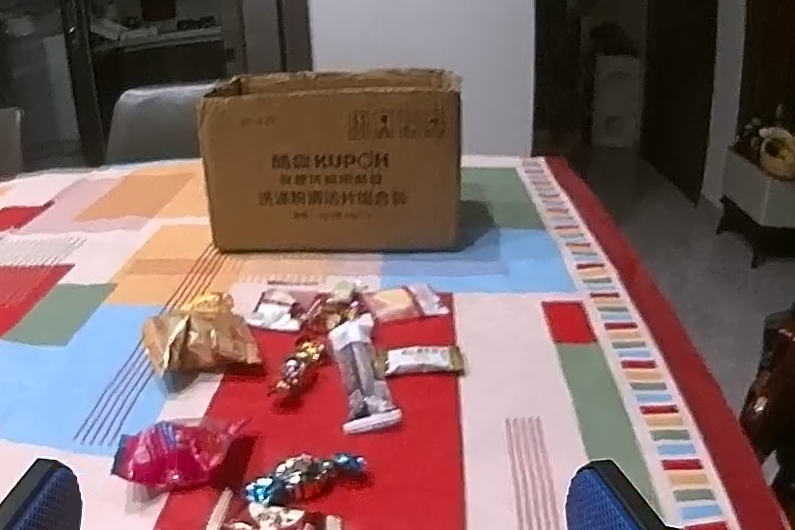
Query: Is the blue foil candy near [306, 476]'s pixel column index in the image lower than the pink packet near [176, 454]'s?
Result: no
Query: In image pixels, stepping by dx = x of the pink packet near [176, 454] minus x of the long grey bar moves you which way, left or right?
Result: left
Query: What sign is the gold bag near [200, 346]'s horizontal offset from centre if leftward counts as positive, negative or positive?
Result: positive
